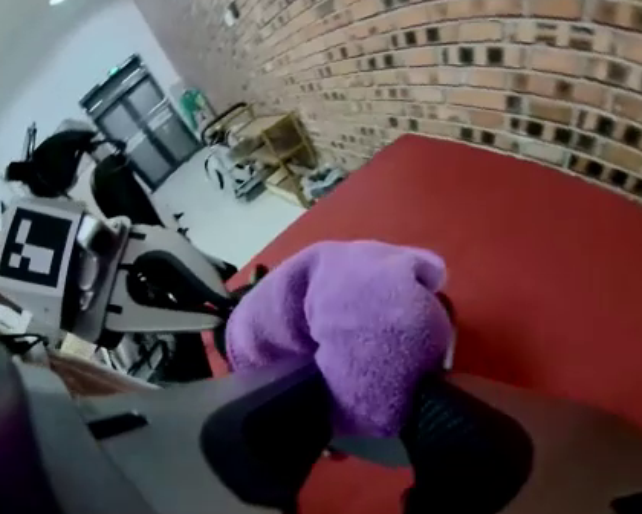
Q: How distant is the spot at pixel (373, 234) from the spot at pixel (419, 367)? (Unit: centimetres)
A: It's about 25.6cm.
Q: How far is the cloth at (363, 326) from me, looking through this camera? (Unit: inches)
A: Looks like 3.2in.
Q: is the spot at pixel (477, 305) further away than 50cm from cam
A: no
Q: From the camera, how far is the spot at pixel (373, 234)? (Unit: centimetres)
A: Estimated at 31.8cm.
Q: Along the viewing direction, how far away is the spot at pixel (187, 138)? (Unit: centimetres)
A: The depth is 367.1cm.
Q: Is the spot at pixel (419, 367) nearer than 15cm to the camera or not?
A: yes
